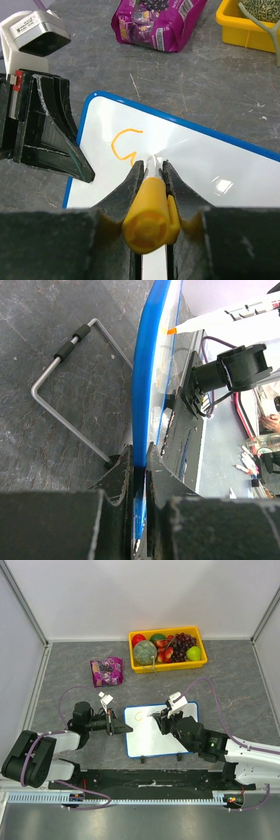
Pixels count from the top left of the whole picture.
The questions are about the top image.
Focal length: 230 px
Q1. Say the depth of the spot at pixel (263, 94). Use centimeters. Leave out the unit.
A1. 36.1

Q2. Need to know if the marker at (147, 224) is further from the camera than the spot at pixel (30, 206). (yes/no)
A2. No.

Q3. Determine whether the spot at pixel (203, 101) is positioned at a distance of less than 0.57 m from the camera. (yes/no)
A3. Yes.

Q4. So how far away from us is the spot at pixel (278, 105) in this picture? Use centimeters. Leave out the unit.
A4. 34.7

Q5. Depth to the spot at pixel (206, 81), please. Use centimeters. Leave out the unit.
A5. 39.8

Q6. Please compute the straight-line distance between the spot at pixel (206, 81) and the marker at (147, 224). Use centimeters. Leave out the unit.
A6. 37.5

